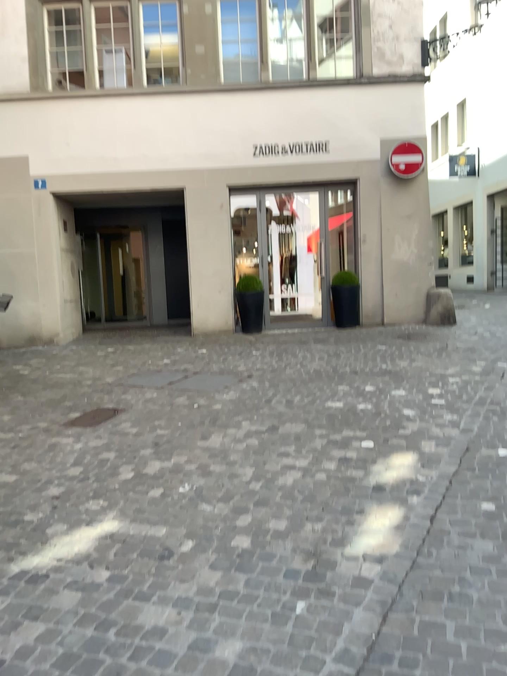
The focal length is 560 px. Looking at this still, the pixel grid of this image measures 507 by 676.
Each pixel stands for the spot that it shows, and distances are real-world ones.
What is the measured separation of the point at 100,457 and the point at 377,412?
2146 mm

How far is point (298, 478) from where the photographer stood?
3342 mm

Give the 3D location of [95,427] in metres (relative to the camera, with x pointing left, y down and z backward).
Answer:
(1.27, 0.73, -4.51)

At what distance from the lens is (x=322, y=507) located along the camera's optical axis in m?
2.96

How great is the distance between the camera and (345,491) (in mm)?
3133

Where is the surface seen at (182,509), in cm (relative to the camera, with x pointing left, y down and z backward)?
(39, 93, -303)

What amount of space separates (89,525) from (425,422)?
2472mm

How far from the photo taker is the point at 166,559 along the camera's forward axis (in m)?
2.55

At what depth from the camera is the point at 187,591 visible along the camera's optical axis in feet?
7.58

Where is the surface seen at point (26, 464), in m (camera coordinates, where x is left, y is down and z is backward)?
(1.54, 0.87, -3.82)

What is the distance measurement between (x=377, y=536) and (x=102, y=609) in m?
1.25

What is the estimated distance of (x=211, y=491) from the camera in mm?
3234

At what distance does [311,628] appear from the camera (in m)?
2.04

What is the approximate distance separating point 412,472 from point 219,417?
1.78 metres

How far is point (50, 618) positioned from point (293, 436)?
2.20 meters

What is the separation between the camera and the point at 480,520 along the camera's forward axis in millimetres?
2703

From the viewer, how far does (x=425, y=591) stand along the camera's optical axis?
221 centimetres
